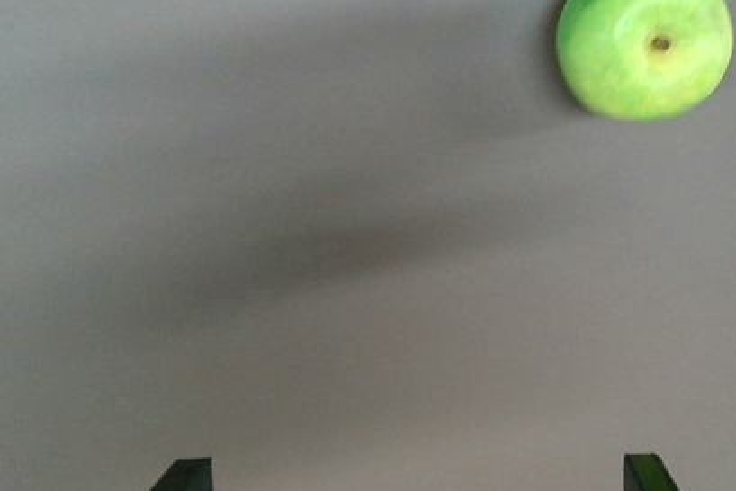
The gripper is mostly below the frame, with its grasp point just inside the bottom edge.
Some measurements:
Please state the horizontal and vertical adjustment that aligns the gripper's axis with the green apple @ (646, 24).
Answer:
9.6 centimeters right, 12.9 centimeters up.
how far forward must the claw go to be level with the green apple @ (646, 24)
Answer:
17.1 centimeters forward.
